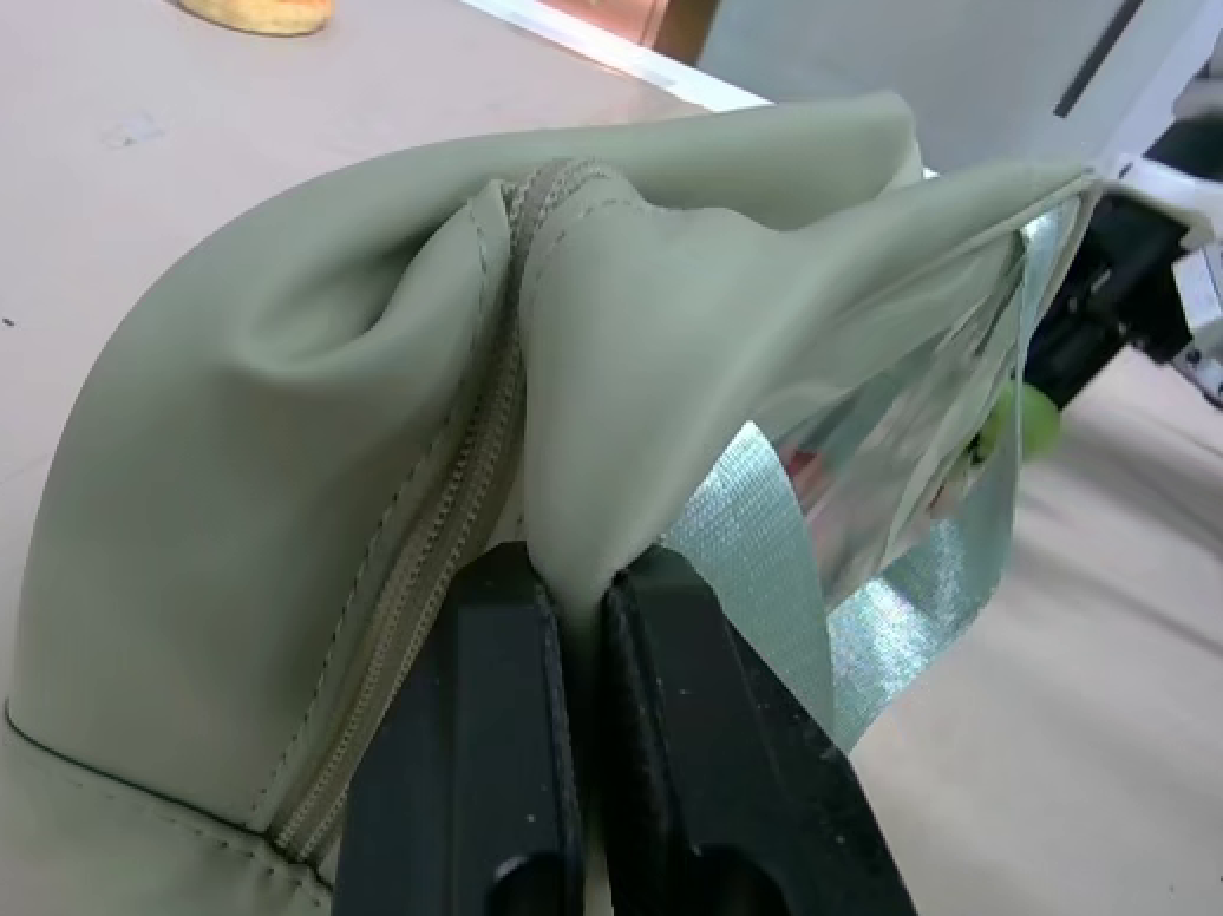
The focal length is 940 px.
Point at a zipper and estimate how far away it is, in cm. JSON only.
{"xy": [447, 537], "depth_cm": 10.3}
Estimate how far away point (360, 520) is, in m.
0.10
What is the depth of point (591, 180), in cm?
10.3
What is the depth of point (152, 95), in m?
0.45
